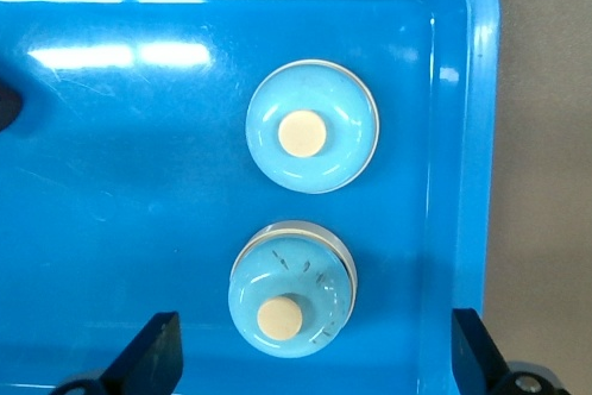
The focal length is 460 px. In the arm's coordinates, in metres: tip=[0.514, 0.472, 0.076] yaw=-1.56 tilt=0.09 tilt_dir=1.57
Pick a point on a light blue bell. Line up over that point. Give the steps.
Light blue bell: pixel (290, 289)
Where the gripper would land: (331, 270)
Offset right in the picture ≈ -0.017 m
Offset up in the picture ≈ -0.006 m
Picture right, in the arm's axes = (cos(yaw), sin(yaw)) = (cos(-1.56), sin(-1.56)) = (0.011, -1.000)
Picture up, in the arm's axes = (-sin(yaw), cos(yaw)) = (1.000, 0.011)
Move = offset right × picture right + offset up × picture up = -0.017 × (0.011, -1.000) + (-0.006) × (1.000, 0.011) = (-0.006, 0.017) m
Goal = tip + move = (0.514, 0.472) + (-0.006, 0.017) = (0.508, 0.489) m
Distance to move = √((-0.006)² + 0.017²) = 0.018 m
Lined up before moving (within 0.02 m)? 0.018 < 0.02, so yes
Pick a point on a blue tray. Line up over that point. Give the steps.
Blue tray: pixel (468, 101)
Where the gripper would land: (331, 270)
Offset right in the picture ≈ 0.060 m
Offset up in the picture ≈ 0.075 m
Picture right, in the arm's axes = (cos(yaw), sin(yaw)) = (cos(-1.56), sin(-1.56)) = (0.011, -1.000)
Picture up, in the arm's axes = (-sin(yaw), cos(yaw)) = (1.000, 0.011)
Move = offset right × picture right + offset up × picture up = 0.060 × (0.011, -1.000) + 0.075 × (1.000, 0.011) = (0.076, -0.059) m
Goal = tip + move = (0.514, 0.472) + (0.076, -0.059) = (0.590, 0.413) m
Distance to move = √(0.076² + (-0.059)²) = 0.096 m
Lined up before moving (within 0.02 m)? 0.096 ≥ 0.02, so no
